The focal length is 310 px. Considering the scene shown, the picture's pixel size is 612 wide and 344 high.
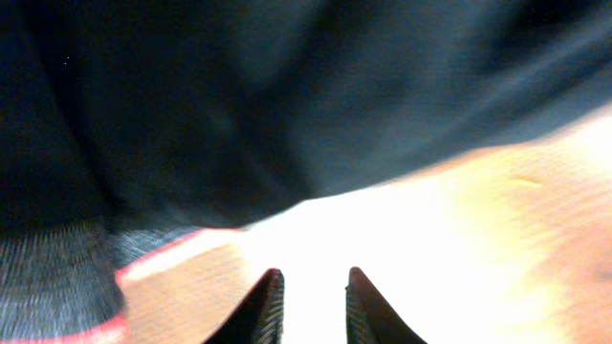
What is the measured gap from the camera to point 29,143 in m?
0.10

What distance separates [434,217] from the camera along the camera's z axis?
16.5 cm

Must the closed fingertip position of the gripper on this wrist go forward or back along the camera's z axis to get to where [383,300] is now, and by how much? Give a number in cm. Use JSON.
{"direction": "back", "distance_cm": 2.5}

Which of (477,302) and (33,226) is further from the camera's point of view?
(477,302)

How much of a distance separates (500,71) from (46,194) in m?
0.19

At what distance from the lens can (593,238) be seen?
210 mm

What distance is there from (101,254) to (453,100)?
16.1 cm

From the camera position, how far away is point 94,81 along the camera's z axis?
0.10 m

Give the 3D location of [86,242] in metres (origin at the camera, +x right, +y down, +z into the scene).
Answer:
(-0.083, 0.026, 0.115)

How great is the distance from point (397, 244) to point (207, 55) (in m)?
0.13

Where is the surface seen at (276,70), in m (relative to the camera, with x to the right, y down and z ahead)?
(-0.012, -0.039, 0.119)

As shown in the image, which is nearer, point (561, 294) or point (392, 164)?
point (392, 164)

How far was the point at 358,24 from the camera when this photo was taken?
11.9 centimetres

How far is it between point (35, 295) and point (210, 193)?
0.225 ft

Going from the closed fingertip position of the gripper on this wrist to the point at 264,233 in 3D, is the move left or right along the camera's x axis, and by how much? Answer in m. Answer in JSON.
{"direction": "left", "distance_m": 0.019}

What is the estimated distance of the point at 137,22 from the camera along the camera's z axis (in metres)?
0.10

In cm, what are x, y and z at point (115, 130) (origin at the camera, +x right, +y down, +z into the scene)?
(-7.0, -1.5, 11.2)

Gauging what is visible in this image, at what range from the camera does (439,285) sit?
185mm

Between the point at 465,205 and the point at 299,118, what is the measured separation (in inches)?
4.16

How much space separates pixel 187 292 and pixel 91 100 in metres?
0.09

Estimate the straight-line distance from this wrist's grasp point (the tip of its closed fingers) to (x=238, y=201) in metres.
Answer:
0.05

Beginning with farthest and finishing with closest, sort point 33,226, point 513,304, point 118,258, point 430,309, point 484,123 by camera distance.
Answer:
1. point 513,304
2. point 430,309
3. point 484,123
4. point 118,258
5. point 33,226

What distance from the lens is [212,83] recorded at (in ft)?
0.38

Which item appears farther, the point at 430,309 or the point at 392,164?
the point at 430,309

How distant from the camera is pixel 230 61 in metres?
0.11

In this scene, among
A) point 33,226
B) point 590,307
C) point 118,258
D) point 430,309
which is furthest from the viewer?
point 590,307

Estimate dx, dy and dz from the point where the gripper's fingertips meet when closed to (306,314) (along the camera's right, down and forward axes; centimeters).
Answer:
(0.0, 4.3, 7.0)
